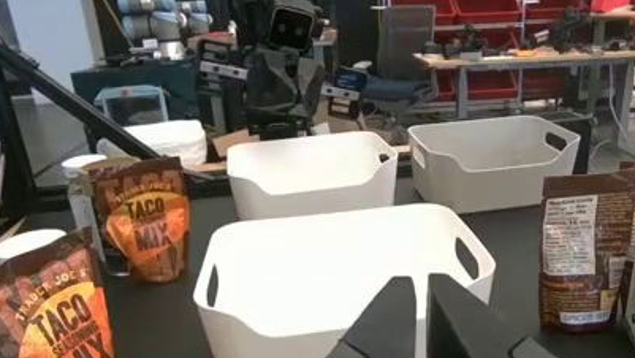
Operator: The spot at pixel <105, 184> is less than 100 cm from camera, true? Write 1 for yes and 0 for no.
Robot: 1
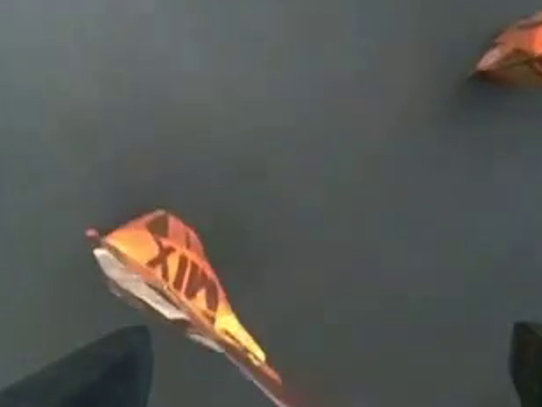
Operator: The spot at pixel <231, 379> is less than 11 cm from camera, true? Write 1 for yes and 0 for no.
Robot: 0
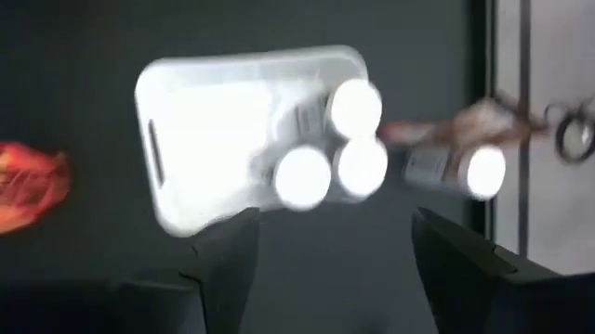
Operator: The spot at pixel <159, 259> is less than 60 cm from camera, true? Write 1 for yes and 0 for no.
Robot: 1
